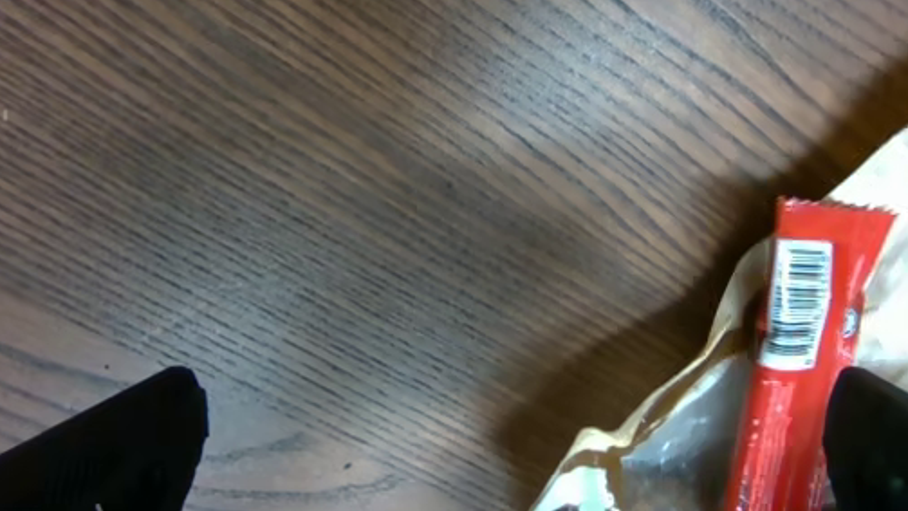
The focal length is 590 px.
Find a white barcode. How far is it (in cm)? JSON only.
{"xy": [802, 264], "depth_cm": 14.3}
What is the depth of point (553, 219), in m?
0.162
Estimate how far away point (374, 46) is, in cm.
14.6
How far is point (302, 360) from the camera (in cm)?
16.4
